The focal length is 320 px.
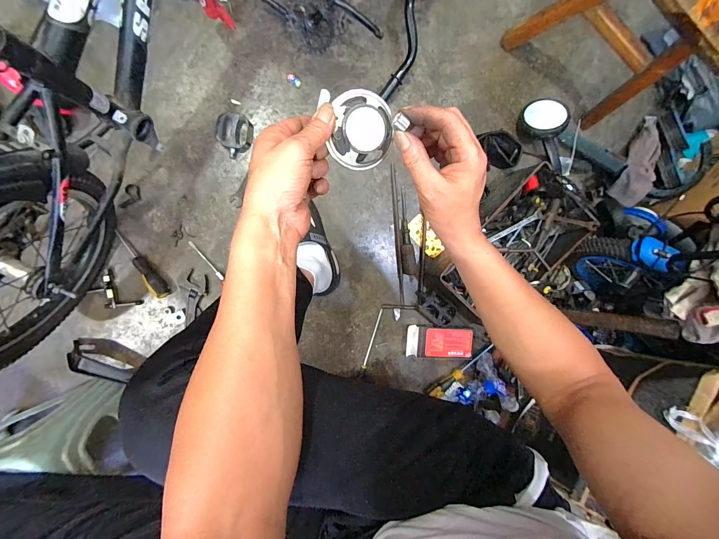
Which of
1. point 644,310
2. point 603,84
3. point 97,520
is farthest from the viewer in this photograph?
point 603,84

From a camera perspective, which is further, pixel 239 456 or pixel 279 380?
pixel 279 380

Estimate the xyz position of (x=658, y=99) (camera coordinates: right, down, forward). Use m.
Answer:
(0.789, -0.451, 0.837)

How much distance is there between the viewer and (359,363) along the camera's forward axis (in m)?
0.799

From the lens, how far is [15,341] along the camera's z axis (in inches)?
22.27

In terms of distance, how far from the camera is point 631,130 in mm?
842

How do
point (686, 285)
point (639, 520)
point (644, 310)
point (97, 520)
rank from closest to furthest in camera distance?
point (639, 520), point (97, 520), point (686, 285), point (644, 310)

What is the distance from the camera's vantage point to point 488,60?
30.48 inches

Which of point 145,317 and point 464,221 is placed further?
point 145,317

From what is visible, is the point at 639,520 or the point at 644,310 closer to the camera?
the point at 639,520

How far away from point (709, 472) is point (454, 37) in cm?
86.8

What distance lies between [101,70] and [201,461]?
0.848 m

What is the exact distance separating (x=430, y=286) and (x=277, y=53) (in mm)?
643

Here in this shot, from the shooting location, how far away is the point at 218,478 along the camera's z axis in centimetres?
21.6

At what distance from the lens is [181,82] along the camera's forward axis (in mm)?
689

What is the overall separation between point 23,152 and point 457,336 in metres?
0.849

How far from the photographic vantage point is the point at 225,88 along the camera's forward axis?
700 mm

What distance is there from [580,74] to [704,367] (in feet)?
2.313

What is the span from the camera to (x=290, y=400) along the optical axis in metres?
0.259

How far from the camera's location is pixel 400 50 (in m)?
0.746

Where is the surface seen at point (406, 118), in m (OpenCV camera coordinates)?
(0.044, -0.141, 0.296)

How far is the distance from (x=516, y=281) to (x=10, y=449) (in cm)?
82.7

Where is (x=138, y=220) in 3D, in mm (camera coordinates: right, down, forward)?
(-489, -109, 701)
